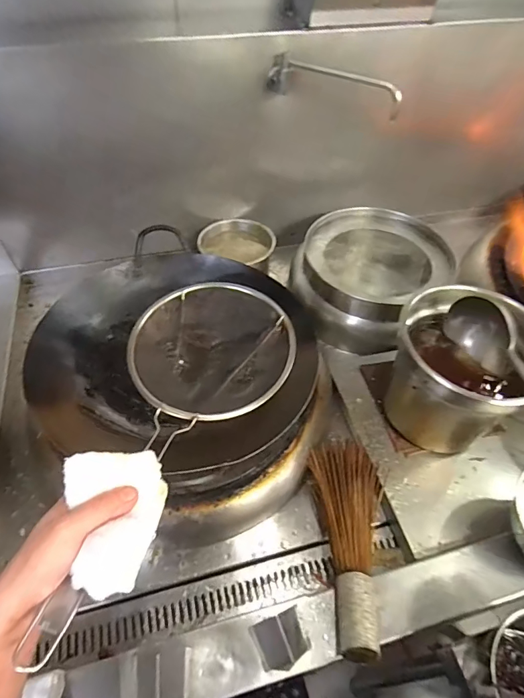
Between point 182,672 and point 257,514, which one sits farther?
point 257,514

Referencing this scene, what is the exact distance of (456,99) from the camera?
0.963m

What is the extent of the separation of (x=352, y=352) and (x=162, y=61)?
67.4 cm

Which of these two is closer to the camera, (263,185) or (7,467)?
(7,467)

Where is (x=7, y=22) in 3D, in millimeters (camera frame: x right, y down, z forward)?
(-548, -702, 908)

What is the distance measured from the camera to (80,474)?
36.1cm

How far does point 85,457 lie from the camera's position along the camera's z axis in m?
0.367

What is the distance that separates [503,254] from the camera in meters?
0.907

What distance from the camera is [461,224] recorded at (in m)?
1.168

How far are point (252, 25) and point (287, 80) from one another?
188 millimetres

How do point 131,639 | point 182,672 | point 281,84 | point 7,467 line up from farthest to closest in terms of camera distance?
1. point 281,84
2. point 7,467
3. point 131,639
4. point 182,672

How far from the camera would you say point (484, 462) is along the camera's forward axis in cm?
72.7

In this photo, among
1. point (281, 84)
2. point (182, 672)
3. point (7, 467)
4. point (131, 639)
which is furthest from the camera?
point (281, 84)

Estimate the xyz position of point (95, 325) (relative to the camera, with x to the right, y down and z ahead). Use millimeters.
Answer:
(-284, -39, 721)

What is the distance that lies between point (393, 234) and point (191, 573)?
0.777 meters

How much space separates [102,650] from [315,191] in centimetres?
98.5

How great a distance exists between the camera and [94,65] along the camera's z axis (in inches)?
27.23

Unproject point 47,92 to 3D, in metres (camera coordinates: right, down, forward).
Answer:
(-0.348, -0.416, 0.684)

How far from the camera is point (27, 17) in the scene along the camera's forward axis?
912 mm

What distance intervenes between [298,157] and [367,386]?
0.543 m

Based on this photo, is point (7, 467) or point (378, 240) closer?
point (7, 467)

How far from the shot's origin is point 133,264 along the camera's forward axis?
78.2 centimetres

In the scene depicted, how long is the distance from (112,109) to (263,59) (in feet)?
1.000
